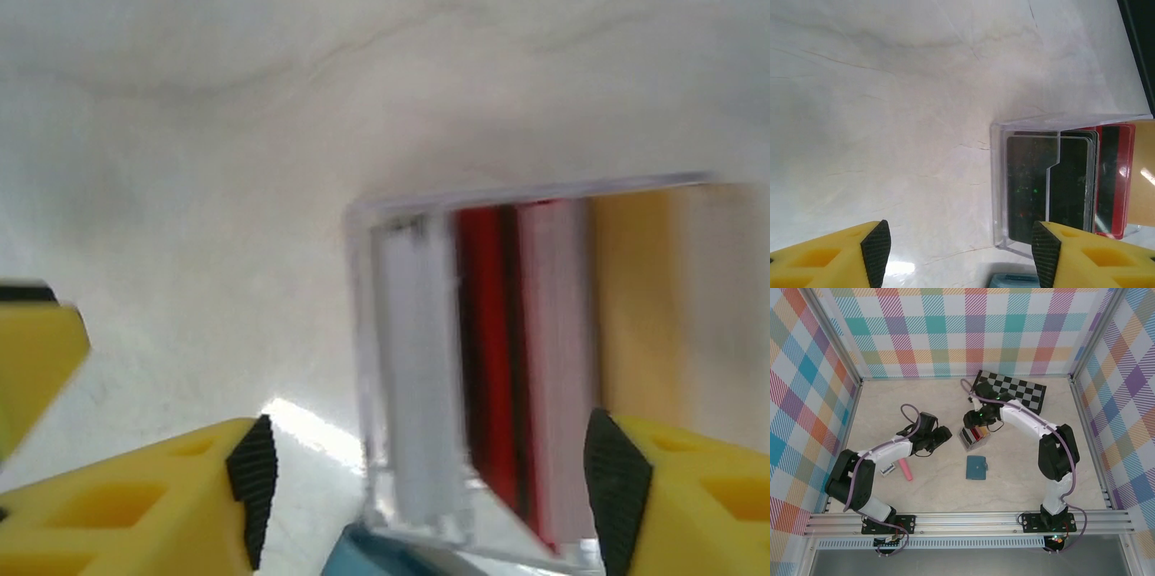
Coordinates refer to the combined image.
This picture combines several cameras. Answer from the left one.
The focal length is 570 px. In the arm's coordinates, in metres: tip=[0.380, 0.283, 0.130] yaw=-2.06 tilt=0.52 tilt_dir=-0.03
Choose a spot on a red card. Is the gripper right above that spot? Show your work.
Red card: at (489, 347)
Spot straight below the gripper: (485, 364)
Gap right in the picture ≈ 0.001 m
Gap up in the picture ≈ 0.005 m
Picture right, in the arm's axes = (cos(yaw), sin(yaw)) = (cos(-2.06), sin(-2.06)) = (-0.470, -0.883)
Picture up, in the arm's axes = (-sin(yaw), cos(yaw)) = (0.883, -0.470)
Move = gap right × picture right + gap up × picture up = 0.001 × (-0.470, -0.883) + 0.005 × (0.883, -0.470) = (0.004, -0.003) m
New position = tip + move = (0.380, 0.283) + (0.004, -0.003) = (0.384, 0.280) m
Distance to move = √(0.004² + (-0.003)²) = 0.005 m
Lined up (within 0.02 m)? 0.005 < 0.02, so yes
